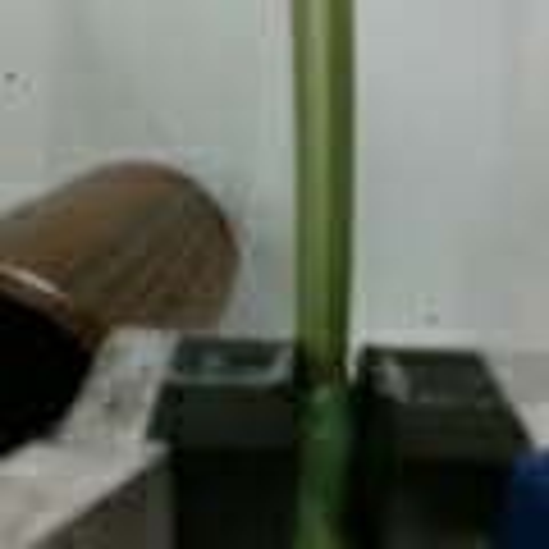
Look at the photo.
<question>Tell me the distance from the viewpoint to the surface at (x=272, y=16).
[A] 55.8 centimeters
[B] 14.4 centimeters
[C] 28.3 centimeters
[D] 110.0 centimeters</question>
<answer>[C] 28.3 centimeters</answer>
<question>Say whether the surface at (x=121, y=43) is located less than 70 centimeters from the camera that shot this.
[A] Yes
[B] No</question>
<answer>[A] Yes</answer>
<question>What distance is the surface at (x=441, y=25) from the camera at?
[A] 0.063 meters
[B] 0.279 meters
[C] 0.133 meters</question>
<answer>[B] 0.279 meters</answer>
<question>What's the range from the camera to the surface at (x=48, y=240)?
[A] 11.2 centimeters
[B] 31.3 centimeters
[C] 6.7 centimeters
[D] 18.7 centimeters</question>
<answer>[D] 18.7 centimeters</answer>
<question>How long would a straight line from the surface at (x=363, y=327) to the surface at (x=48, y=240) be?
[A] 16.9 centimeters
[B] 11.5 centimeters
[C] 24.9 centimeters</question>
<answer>[A] 16.9 centimeters</answer>
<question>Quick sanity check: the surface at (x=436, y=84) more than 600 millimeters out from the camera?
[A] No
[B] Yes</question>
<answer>[A] No</answer>
